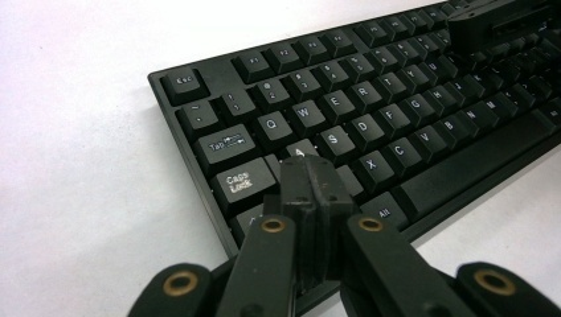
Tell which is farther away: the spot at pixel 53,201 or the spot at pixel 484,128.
spot at pixel 484,128

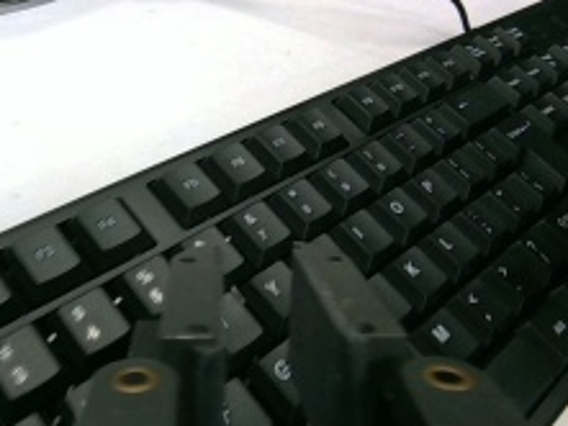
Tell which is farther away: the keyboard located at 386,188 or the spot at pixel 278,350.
keyboard located at 386,188

